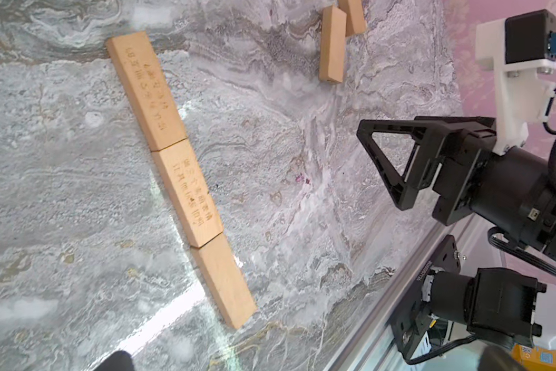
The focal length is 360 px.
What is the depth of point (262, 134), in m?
0.332
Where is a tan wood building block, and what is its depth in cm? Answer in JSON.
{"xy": [214, 257], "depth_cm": 28.0}
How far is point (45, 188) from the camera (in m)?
0.216
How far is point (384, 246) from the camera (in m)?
0.469
